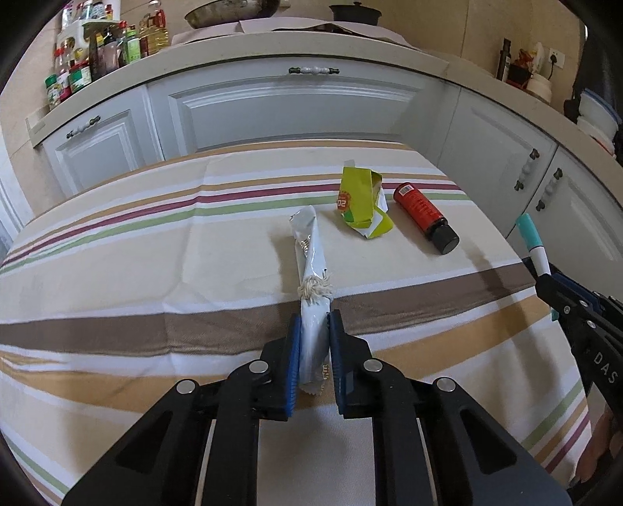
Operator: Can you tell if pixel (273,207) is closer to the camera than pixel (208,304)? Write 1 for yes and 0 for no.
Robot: 0
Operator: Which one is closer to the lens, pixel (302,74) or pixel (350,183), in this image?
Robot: Pixel (350,183).
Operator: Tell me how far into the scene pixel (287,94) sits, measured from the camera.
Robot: About 46.0 centimeters.
